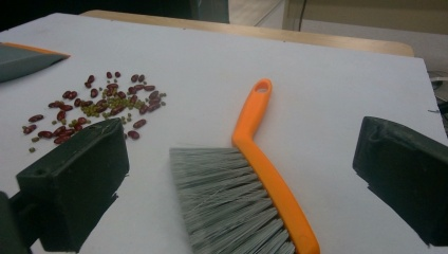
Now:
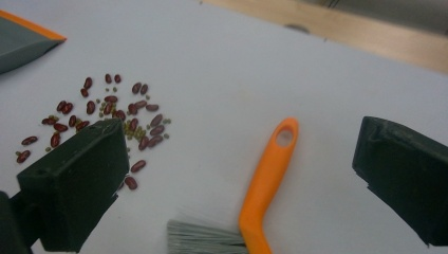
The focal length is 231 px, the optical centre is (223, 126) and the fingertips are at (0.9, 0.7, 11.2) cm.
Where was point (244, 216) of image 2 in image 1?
[236, 133]
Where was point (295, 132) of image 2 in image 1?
[269, 85]
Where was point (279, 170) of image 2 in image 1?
[261, 104]
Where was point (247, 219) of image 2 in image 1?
[239, 134]
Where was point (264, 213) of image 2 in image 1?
[254, 132]
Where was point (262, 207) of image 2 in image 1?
[251, 128]
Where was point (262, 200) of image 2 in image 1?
[250, 122]
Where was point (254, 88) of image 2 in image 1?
[233, 69]
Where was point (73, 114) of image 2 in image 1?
[78, 98]
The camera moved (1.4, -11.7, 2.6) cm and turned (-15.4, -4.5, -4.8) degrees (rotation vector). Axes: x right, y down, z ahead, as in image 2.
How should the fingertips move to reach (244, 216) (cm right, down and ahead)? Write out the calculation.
Match in image 1: (236, 133)
Lens distortion: small
Corrected for the turn = (236, 133) rotated by (15.4, 4.5, 4.8) degrees = (257, 72)
Parallax in y = 72 - 216 = -144 px
Pixels from centre = 72 - 126 = -54 px
Depth = (focal length · move down - pixels from centre · move ahead) / parallax = (231 · (-11.7) - (-54) · 2.6) / (-144) = (-2702.7 - (-140.4)) / (-144) = -2562.3 / (-144) = 17.8 cm
Right of the camera = (x - centre x) · depth / focal length = (244 - 223) · 17.8 / 231 = 1.6 cm
Down from the camera = (y - centre y) · depth / focal length = (216 - 126) · 17.8 / 231 = 6.9 cm
Offset = (right, down, depth) - fingertips = (1.6, 6.9, 17.8) - (0.9, 0.7, 11.2) = (0.7, 6.2, 6.6) cm
Is that point where the fingertips would close? no
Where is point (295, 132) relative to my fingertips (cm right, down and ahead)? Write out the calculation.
Match in image 1: (269, 85)
Lens distortion: small
Corrected for the turn = (269, 85) rotated by (15.4, 4.5, 4.8) degrees = (300, 20)
Parallax in y = 20 - 132 = -112 px
Pixels from centre = 20 - 126 = -106 px
Depth = (focal length · move down - pixels from centre · move ahead) / parallax = (231 · (-11.7) - (-106) · 2.6) / (-112) = (-2702.7 - (-275.6)) / (-112) = -2427.1 / (-112) = 21.7 cm
Right of the camera = (x - centre x) · depth / focal length = (295 - 223) · 21.7 / 231 = 6.8 cm
Down from the camera = (y - centre y) · depth / focal length = (132 - 126) · 21.7 / 231 = 0.6 cm
Offset = (right, down, depth) - fingertips = (6.8, 0.6, 21.7) - (0.9, 0.7, 11.2) = (5.9, -0.1, 10.5) cm
Is that point where the fingertips would close? no
